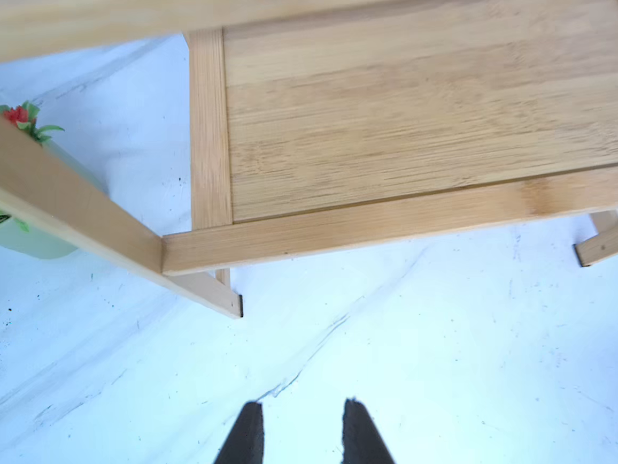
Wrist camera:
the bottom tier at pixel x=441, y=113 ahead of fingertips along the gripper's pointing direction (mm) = 153
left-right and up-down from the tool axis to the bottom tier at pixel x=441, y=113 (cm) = right 7.9, then up 4.4
